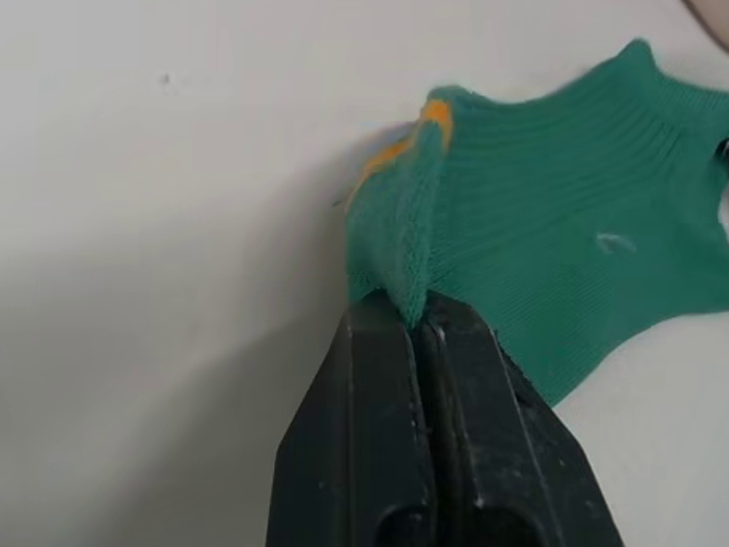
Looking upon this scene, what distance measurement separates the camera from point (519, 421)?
65mm

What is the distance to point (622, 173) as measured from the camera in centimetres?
19.3

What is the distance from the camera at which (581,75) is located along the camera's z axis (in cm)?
21.3

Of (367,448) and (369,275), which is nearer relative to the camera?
(367,448)

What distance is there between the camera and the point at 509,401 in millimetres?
67

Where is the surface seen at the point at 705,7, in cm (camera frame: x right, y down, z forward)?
(19.0, -14.9, 35.2)

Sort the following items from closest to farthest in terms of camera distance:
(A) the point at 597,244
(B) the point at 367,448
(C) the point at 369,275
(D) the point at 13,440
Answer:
(B) the point at 367,448, (D) the point at 13,440, (C) the point at 369,275, (A) the point at 597,244

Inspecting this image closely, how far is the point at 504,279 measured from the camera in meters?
0.140

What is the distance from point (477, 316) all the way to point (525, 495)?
0.083 ft

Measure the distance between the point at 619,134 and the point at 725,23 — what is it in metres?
0.214

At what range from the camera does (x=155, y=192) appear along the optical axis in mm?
111

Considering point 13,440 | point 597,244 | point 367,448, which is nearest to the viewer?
point 367,448

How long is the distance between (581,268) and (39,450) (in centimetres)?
12.4

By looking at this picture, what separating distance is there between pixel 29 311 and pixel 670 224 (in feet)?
0.579

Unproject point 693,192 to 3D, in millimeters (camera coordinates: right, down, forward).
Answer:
(107, -27, 209)

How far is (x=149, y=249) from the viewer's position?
10.6 cm

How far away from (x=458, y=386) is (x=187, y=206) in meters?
0.066

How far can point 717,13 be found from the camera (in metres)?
0.350

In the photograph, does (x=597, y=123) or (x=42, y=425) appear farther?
(x=597, y=123)

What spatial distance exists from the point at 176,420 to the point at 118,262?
0.027 meters

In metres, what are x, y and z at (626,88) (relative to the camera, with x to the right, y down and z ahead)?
(0.088, -0.062, 0.213)

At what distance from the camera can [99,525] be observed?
0.276ft
